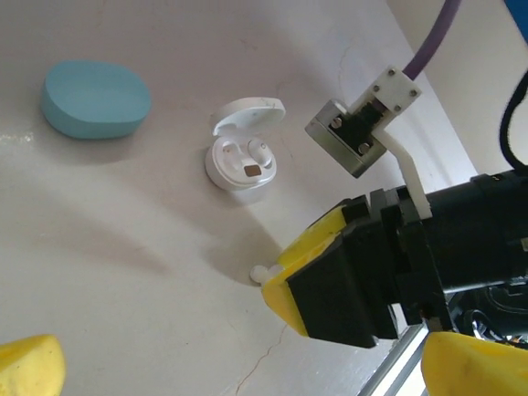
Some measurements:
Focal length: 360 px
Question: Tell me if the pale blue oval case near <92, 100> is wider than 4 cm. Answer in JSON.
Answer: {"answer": true}

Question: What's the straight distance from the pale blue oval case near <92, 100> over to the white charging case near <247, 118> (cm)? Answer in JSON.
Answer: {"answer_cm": 10.2}

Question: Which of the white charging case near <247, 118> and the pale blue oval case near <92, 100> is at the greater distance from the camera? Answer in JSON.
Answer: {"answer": "white charging case"}

